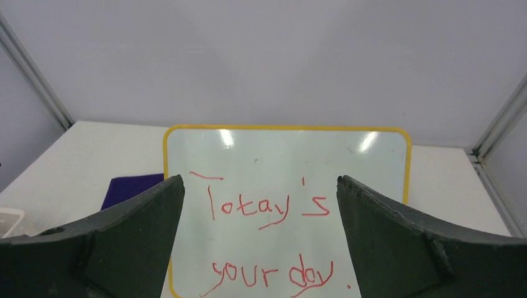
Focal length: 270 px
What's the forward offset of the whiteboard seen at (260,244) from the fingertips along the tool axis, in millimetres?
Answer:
59 mm
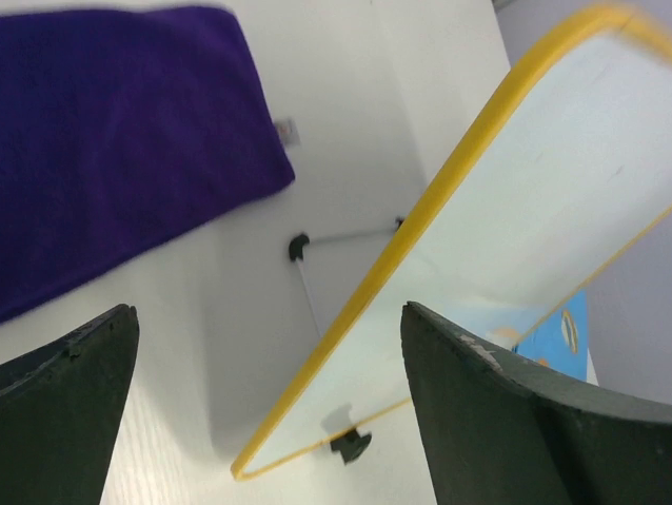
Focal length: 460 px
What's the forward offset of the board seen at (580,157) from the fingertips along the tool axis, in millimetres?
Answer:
55 mm
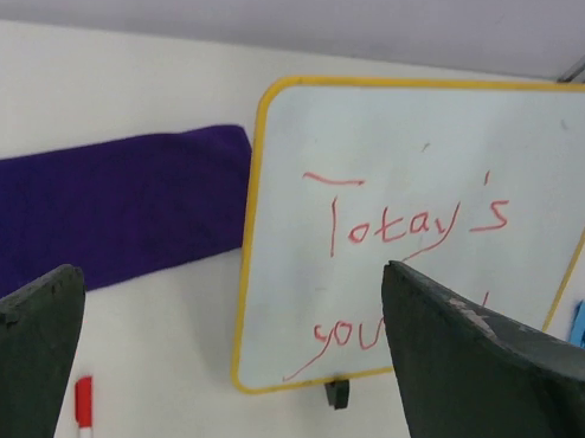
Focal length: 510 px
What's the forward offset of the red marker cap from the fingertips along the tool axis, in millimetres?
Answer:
83 mm
